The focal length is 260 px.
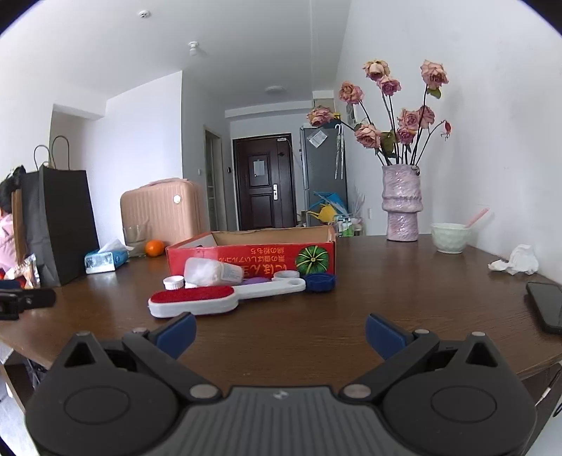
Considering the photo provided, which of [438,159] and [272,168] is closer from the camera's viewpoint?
[438,159]

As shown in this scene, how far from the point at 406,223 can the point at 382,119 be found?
103.7 cm

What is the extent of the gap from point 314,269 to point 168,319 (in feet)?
0.83

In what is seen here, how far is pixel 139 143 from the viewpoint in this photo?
2.84m

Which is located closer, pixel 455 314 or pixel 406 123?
pixel 455 314

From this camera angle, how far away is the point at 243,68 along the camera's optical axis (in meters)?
2.82

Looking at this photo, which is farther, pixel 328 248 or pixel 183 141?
pixel 183 141

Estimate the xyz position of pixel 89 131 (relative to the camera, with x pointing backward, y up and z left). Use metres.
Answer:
(-2.853, 1.866, 2.942)

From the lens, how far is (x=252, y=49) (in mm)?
2347

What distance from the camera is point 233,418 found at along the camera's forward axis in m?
0.05

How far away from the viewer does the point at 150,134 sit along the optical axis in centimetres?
280.7

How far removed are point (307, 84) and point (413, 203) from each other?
3716mm

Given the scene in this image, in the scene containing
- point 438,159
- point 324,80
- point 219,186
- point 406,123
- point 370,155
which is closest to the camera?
point 406,123

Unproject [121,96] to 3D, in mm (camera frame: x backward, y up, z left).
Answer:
(-2720, 2257, 2315)

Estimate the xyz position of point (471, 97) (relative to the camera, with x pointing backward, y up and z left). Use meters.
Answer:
(-0.492, 0.441, -0.534)

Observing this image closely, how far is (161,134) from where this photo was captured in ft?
9.18

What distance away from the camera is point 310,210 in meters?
3.31

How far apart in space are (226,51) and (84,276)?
2.98 metres

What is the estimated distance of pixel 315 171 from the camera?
3255 mm

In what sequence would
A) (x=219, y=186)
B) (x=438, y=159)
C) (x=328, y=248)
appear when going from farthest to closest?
(x=219, y=186), (x=438, y=159), (x=328, y=248)

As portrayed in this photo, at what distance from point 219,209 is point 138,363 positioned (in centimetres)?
446.2

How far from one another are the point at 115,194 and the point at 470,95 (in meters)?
3.82

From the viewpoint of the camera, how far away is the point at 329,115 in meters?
0.65
